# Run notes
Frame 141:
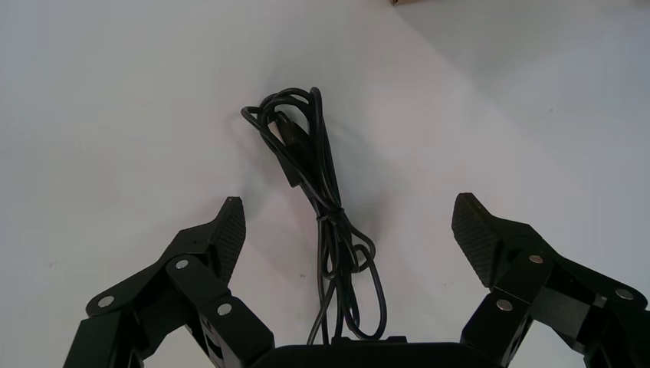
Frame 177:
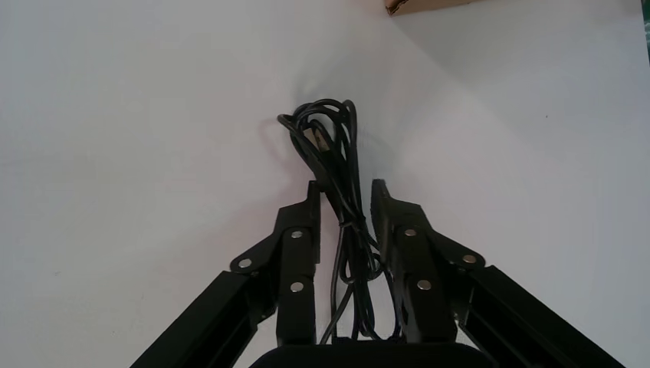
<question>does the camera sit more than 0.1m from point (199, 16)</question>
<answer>Yep</answer>
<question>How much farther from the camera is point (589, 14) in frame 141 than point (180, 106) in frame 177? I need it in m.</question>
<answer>0.095</answer>
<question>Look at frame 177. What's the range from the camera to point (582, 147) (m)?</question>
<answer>0.280</answer>
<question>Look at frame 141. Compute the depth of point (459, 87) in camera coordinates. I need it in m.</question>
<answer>0.230</answer>
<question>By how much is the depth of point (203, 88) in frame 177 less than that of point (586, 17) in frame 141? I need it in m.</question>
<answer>0.090</answer>
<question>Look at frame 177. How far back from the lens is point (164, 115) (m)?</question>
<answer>0.172</answer>
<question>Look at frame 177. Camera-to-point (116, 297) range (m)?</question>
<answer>0.167</answer>
